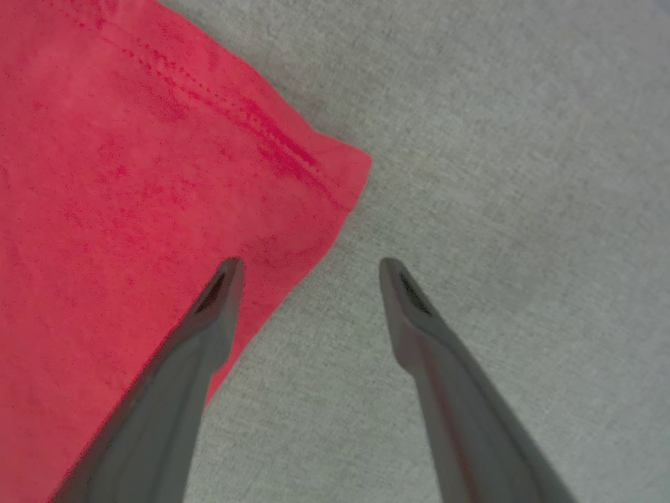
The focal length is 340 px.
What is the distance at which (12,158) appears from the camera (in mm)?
112

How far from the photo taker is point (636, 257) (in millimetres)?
202

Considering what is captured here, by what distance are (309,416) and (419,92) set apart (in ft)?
0.534

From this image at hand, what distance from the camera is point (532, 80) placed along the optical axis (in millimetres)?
157

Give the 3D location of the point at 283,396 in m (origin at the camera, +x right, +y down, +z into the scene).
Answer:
(-0.026, 0.072, 0.169)

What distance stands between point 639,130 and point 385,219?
0.478 feet

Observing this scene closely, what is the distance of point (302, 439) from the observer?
7.14 inches

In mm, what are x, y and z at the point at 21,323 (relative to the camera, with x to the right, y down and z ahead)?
(-129, 30, 128)

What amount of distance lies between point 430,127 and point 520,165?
0.164ft

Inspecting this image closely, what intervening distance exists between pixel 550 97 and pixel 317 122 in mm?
110

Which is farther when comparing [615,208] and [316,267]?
[615,208]

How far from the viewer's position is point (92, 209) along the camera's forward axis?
0.123m

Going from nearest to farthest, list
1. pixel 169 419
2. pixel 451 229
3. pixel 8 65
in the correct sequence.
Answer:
pixel 169 419
pixel 8 65
pixel 451 229

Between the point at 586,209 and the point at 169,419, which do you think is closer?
the point at 169,419

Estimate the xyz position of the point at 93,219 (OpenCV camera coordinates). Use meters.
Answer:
(-0.094, -0.013, 0.124)

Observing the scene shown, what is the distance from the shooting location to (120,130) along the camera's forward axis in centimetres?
11.9

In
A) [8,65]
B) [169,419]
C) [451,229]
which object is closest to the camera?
[169,419]

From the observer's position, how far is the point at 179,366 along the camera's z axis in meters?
0.069

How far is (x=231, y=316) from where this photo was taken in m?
0.090

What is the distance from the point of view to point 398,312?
0.089 m

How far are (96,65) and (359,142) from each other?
10.1 cm

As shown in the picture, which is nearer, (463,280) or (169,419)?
(169,419)

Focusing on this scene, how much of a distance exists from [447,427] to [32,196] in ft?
0.504
